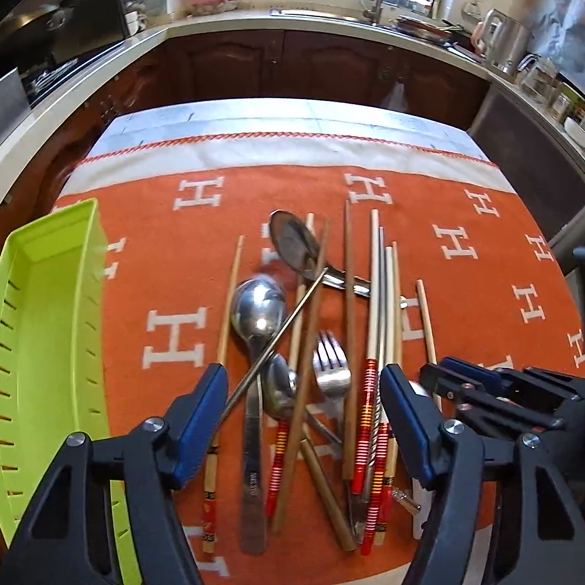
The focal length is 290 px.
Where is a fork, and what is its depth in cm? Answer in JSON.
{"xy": [328, 362], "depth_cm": 17.8}
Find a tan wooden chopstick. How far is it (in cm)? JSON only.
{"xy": [204, 533], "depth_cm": 12.4}
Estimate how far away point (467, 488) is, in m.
0.046
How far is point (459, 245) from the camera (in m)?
0.263
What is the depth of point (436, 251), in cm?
25.3
